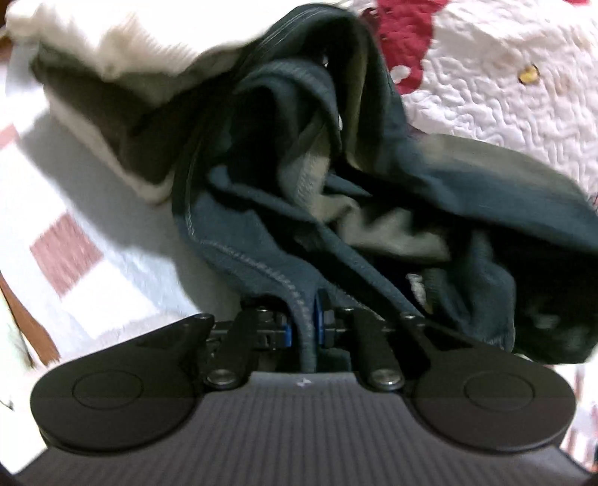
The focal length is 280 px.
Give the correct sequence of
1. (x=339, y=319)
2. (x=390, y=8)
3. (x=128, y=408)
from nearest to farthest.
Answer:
(x=128, y=408), (x=339, y=319), (x=390, y=8)

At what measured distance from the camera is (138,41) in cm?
8.6

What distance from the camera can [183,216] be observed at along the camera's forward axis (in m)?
0.164

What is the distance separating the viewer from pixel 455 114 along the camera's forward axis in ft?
1.268

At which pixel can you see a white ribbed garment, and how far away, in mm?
(112, 49), 86 mm

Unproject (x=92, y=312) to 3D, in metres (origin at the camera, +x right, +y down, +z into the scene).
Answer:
(-0.160, 0.057, 0.166)

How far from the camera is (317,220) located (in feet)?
0.583

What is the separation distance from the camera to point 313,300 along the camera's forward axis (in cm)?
12.4

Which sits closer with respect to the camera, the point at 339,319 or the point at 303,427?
the point at 303,427

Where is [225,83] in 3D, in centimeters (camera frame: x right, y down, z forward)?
(-5.1, -10.5, 16.4)

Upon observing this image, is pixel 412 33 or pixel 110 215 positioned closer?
pixel 110 215

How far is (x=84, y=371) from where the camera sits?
0.051 m

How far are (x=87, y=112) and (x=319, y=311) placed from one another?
219 mm

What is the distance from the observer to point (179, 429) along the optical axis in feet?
0.140

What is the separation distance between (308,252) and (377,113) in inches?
4.35

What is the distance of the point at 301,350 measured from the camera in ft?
0.361

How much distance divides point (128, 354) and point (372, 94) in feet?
0.670

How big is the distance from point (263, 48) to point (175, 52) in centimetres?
8.3
